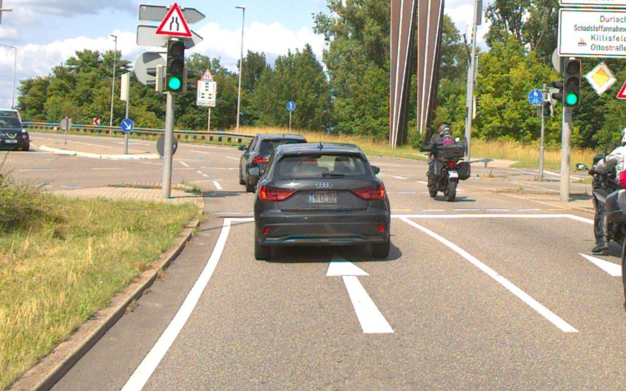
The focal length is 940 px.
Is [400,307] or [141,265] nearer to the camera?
[400,307]

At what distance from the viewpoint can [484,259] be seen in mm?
11601

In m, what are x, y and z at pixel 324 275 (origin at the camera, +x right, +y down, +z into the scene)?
(0.13, 0.85, 10.59)

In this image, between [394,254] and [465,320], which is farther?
[394,254]

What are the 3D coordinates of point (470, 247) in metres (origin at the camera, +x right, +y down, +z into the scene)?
(2.18, 0.68, 12.89)

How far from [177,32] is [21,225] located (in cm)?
950

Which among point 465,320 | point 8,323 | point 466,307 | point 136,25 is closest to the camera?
point 8,323

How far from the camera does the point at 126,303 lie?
8.44 metres

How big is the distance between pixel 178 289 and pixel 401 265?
2.91 meters

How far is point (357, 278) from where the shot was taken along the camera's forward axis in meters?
10.2

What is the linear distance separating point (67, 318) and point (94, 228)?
6414 millimetres

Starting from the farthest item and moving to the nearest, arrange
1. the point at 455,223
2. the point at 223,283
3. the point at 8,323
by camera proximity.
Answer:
the point at 455,223, the point at 223,283, the point at 8,323

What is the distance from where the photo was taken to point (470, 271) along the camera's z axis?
1062 cm

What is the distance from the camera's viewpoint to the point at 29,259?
10036mm

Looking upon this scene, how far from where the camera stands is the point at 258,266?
36.6 feet

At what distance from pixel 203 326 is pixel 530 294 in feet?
10.7

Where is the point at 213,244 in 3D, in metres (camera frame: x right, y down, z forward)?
(-1.40, 0.66, 13.40)

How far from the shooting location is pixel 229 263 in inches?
447

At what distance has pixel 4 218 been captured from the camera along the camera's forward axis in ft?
39.1

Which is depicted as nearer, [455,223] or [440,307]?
[440,307]

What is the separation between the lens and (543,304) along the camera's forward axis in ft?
28.0

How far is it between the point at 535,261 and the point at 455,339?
4.68 meters

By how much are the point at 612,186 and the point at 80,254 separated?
22.9 feet
